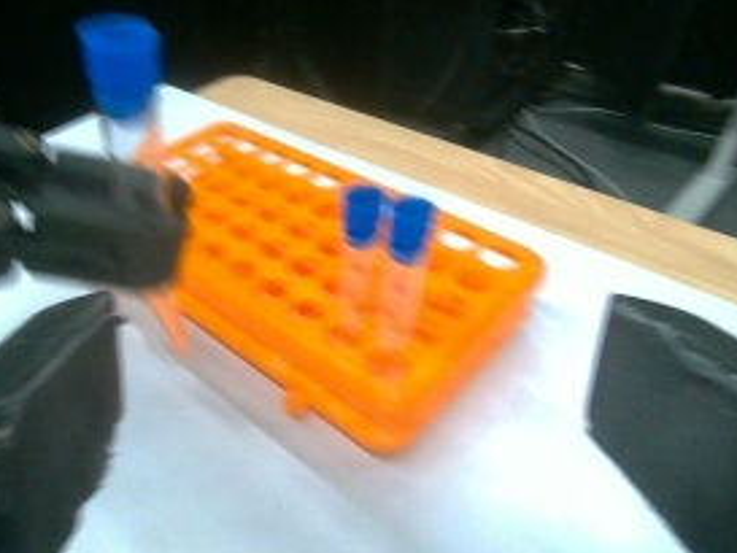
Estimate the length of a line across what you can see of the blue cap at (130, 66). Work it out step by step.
Real span: about 1.6 cm
Endpoints: (85, 66), (160, 66)
Span in pixels = 160 - 85 = 75 px
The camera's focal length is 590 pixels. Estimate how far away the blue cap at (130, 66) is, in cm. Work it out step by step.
Depth = focal length * real span / span in pixels = 590 * 1.6 / 75 = 12.6 cm
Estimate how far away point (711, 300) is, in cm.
32.2
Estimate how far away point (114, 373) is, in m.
0.094
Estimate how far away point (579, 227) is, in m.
0.408
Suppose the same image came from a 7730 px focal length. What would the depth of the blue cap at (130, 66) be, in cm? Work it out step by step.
Depth = focal length * real span / span in pixels = 7730 * 1.6 / 75 = 164.9 cm
